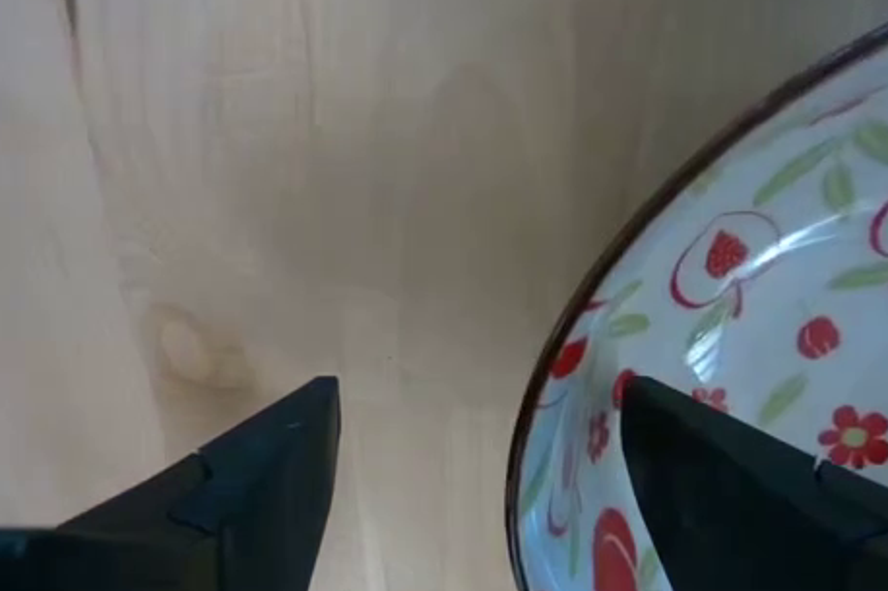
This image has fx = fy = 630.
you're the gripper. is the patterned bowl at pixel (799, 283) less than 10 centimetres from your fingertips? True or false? True.
